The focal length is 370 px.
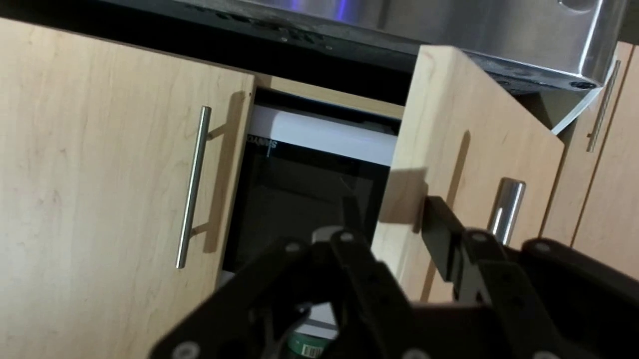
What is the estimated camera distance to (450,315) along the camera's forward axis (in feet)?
0.30

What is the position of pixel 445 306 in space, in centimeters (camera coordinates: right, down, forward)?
(3.2, 3.3, 9.6)

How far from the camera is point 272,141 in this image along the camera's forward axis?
49.5 cm

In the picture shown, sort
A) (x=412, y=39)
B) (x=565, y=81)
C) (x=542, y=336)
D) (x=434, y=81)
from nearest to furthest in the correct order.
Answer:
(x=542, y=336) → (x=434, y=81) → (x=412, y=39) → (x=565, y=81)

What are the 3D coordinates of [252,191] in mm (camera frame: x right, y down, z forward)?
(-96, 15, 510)

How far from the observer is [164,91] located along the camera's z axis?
0.45m

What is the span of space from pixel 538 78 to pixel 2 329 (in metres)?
0.76

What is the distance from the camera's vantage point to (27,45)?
1.464ft

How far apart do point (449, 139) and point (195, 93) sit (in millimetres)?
366

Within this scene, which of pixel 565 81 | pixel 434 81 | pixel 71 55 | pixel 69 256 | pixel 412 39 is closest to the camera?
pixel 434 81

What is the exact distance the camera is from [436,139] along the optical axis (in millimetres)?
164

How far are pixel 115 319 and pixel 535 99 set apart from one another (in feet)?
2.18

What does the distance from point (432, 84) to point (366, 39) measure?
0.26 m

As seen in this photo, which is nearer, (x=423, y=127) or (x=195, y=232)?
(x=423, y=127)

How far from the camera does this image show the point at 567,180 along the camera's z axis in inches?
19.09

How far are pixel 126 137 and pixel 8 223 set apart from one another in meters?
0.20

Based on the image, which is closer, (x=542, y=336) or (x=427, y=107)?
(x=542, y=336)

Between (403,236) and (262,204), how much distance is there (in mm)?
368

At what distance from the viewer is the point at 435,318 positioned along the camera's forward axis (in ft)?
0.30

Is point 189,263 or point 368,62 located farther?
point 368,62

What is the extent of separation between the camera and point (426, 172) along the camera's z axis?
163mm

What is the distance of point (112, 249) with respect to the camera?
479 millimetres

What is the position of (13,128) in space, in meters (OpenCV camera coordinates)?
(-0.386, -0.064, 0.459)
